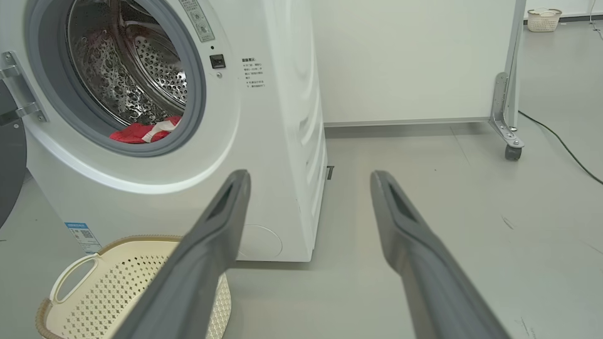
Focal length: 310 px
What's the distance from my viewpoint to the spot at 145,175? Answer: About 60 centimetres
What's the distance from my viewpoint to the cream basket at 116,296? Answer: About 61 centimetres
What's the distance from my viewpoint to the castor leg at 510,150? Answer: About 93 centimetres
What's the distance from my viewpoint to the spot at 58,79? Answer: About 54 centimetres
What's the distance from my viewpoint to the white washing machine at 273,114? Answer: About 48 centimetres
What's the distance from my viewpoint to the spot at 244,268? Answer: About 70 centimetres
